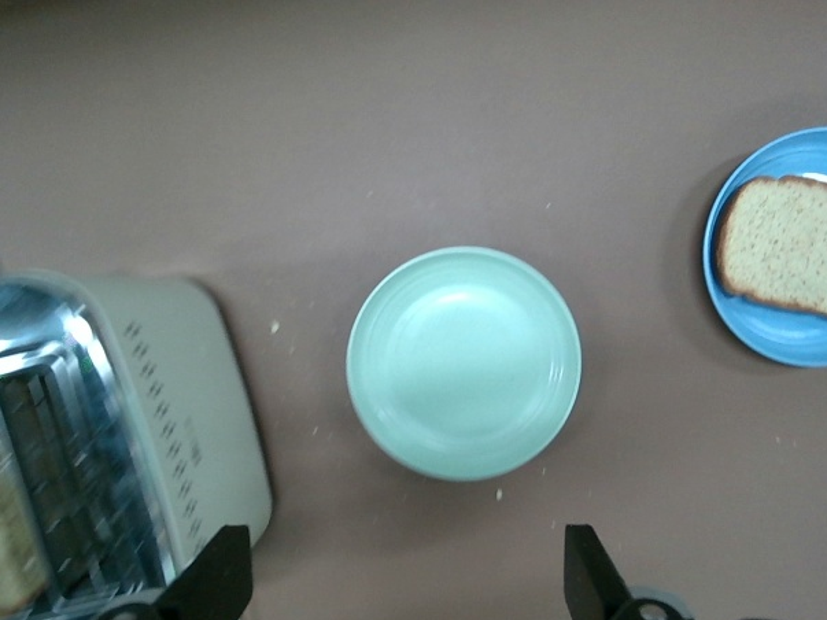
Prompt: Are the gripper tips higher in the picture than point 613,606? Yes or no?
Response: Yes

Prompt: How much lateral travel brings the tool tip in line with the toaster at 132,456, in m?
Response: Left: 0.168 m

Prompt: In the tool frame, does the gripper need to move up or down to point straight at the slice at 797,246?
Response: Up

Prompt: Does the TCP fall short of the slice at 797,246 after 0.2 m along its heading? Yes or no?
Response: Yes

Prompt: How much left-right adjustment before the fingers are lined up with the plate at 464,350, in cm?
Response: Right: 2.8 cm

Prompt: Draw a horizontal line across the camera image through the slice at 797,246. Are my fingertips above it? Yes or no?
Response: No

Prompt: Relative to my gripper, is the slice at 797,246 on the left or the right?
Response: Right

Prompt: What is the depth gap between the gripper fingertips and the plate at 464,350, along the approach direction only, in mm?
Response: Roughly 309 mm

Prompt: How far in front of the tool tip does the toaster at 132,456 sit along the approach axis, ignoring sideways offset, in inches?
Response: Roughly 5.4 in

